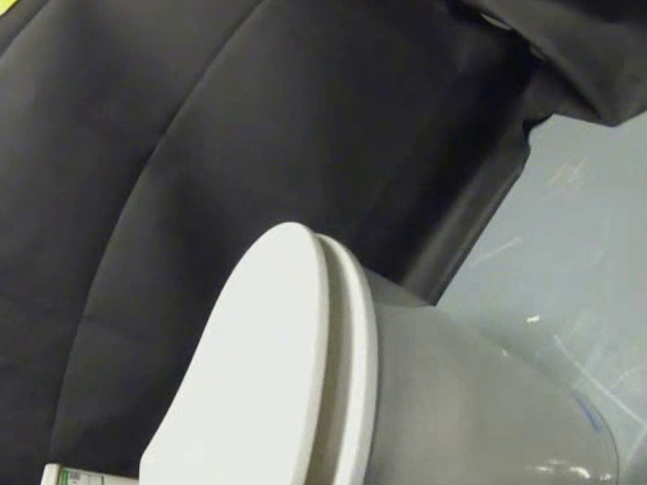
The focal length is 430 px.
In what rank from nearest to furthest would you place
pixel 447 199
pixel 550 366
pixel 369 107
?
pixel 550 366, pixel 369 107, pixel 447 199

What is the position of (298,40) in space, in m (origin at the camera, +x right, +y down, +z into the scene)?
(-0.056, -0.454, 0.732)

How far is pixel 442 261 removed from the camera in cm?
106.9

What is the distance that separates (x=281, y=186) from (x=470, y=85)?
21.14 inches

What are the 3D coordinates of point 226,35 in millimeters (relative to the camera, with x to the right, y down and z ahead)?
(-182, -446, 674)

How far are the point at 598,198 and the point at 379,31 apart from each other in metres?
0.601

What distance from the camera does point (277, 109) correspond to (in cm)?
75.4

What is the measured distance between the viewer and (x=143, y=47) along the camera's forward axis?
2.040ft

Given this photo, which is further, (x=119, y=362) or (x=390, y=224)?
(x=390, y=224)

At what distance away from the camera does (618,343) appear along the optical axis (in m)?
0.553

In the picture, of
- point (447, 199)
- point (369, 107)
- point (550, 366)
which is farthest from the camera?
point (447, 199)

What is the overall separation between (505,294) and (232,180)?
62.6 centimetres

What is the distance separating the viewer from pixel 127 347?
2.375ft

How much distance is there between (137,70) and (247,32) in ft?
0.680

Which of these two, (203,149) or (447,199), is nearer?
(203,149)

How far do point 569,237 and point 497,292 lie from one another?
222 millimetres

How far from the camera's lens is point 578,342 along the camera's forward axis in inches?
24.81

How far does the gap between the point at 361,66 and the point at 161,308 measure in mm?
657

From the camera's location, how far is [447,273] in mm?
1079

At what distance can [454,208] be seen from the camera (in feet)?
3.369

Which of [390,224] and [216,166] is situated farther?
[390,224]

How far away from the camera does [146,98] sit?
0.653m

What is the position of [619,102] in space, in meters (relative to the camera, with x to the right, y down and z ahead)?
(0.638, -0.415, 0.746)
